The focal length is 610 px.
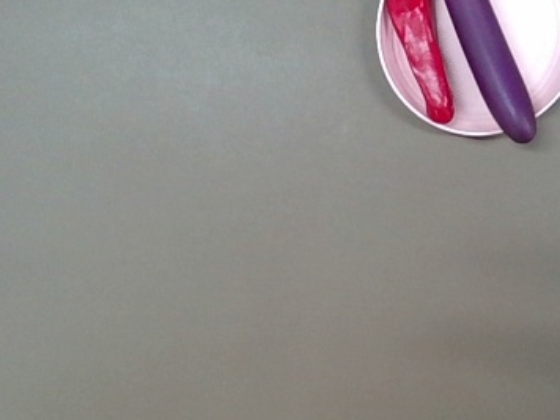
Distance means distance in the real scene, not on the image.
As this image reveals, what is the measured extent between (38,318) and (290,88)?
382 millimetres

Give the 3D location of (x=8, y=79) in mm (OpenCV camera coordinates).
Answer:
(-279, -134, 695)

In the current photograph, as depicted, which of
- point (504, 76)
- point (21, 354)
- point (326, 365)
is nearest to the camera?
point (504, 76)

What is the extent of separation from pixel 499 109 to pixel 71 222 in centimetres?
46.5

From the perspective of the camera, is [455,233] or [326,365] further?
[326,365]

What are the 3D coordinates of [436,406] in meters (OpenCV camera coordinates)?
(0.172, 0.217, 0.643)

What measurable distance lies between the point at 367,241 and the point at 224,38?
9.95 inches

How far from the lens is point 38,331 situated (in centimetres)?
72.4

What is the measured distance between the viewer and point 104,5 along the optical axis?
0.67 metres

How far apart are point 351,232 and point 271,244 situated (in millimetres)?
87

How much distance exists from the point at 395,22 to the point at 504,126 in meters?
0.14

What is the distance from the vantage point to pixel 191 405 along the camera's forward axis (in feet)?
2.30

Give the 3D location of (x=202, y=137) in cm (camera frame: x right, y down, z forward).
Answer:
(-7.8, -7.4, 66.2)

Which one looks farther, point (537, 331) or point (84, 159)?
point (84, 159)

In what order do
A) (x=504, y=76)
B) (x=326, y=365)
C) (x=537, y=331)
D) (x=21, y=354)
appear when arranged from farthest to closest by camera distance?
(x=21, y=354), (x=326, y=365), (x=537, y=331), (x=504, y=76)

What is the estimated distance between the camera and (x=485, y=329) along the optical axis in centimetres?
62.3

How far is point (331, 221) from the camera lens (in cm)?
64.4

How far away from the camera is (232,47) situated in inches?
25.41

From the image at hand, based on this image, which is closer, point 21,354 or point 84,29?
point 84,29

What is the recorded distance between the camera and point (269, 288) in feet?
2.18

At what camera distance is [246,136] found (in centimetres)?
65.2

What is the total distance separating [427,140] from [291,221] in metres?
0.16

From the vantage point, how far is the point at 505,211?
0.61 metres
